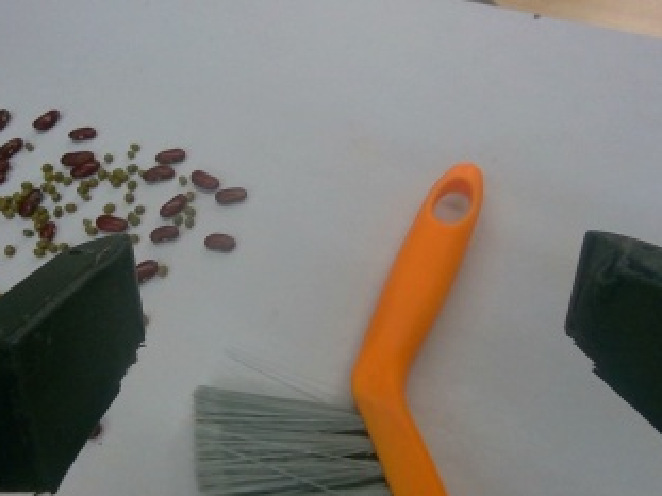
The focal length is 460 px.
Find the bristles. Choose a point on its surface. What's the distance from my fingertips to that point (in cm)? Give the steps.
Where the fingertips would meet: pixel (357, 282), depth ~ 11.2 cm
Bristles: pixel (282, 456), depth ~ 16.7 cm
Forward = object depth - fingertip depth = 16.7 - 11.2 = 5.5 cm
Right of the fingertips ~ -2.3 cm
Down from the fingertips ~ 6.6 cm
Straight-line distance = sqrt(forward**2 + right**2 + down**2) = sqrt(5.5**2 + (-2.3)**2 + 6.6**2) = 8.9 cm
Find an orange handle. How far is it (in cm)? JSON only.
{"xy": [414, 309], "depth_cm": 17.7}
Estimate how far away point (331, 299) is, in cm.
19.5
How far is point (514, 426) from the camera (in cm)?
16.3
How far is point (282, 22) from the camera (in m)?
0.296
